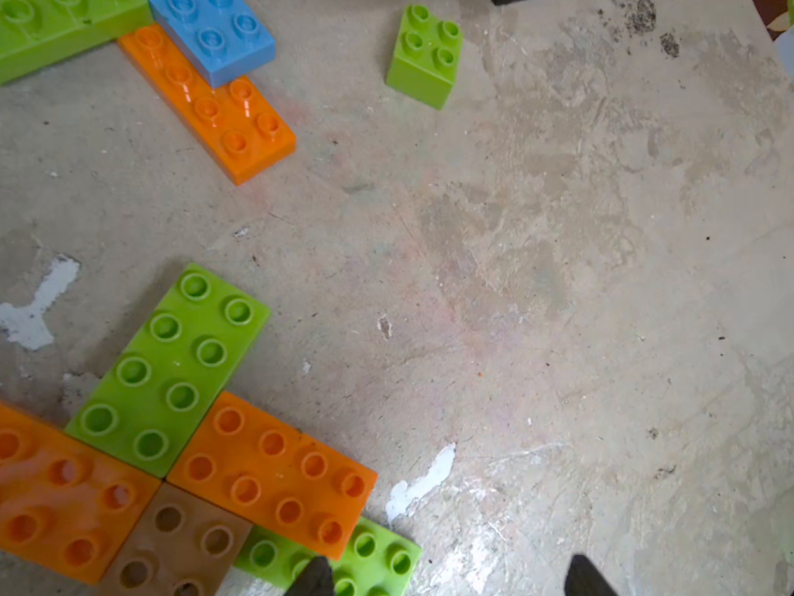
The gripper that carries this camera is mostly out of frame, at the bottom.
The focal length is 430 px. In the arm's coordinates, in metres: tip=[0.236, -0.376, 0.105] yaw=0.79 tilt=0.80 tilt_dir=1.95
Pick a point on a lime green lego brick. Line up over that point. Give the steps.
Lime green lego brick: pixel (138, 418)
Going straight down, the gripper lands at: (375, 526)
Offset right in the picture ≈ -0.082 m
Offset up in the picture ≈ 0.037 m
Picture right, in the arm's axes = (cos(yaw), sin(yaw)) = (cos(0.79), sin(0.79)) = (0.704, 0.710)
Picture up, in the arm's axes = (-sin(yaw), cos(yaw)) = (-0.710, 0.704)
Move = offset right × picture right + offset up × picture up = -0.082 × (0.704, 0.710) + 0.037 × (-0.710, 0.704) = (-0.084, -0.032) m
New position = tip + move = (0.236, -0.376) + (-0.084, -0.032) = (0.152, -0.408) m
Distance to move = √((-0.084)² + (-0.032)²) = 0.090 m
Lined up before moving (within 0.02 m)? 0.090 ≥ 0.02, so no
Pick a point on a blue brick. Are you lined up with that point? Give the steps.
Blue brick: pixel (211, 23)
Going straight down, the gripper lands at: (375, 526)
Offset right in the picture ≈ -0.076 m
Offset up in the picture ≈ 0.185 m
Picture right, in the arm's axes = (cos(yaw), sin(yaw)) = (cos(0.79), sin(0.79)) = (0.704, 0.710)
Picture up, in the arm's axes = (-sin(yaw), cos(yaw)) = (-0.710, 0.704)
Move = offset right × picture right + offset up × picture up = -0.076 × (0.704, 0.710) + 0.185 × (-0.710, 0.704) = (-0.185, 0.076) m
New position = tip + move = (0.236, -0.376) + (-0.185, 0.076) = (0.051, -0.300) m
Distance to move = √((-0.185)² + 0.076²) = 0.200 m
Lined up (within 0.02 m)? 0.200 ≥ 0.02, so no
